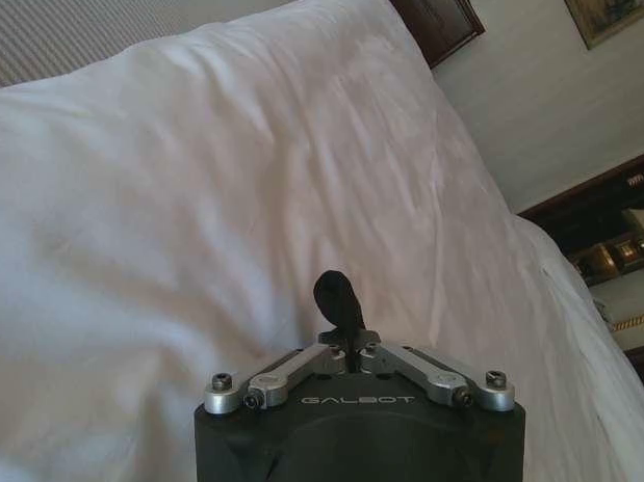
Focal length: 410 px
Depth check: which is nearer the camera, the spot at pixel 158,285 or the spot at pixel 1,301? The spot at pixel 1,301, it seems.
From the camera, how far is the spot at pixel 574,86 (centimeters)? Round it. The spot at pixel 574,86 sits about 295 centimeters away.
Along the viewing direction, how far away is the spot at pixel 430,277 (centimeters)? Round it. Maybe 40 centimeters.
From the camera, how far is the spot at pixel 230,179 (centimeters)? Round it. Around 23 centimeters.
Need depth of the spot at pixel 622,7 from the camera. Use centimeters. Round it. It's about 266 centimeters away.
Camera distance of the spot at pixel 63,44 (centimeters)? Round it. Close to 42 centimeters.
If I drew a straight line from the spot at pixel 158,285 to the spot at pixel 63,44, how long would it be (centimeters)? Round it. Around 39 centimeters.
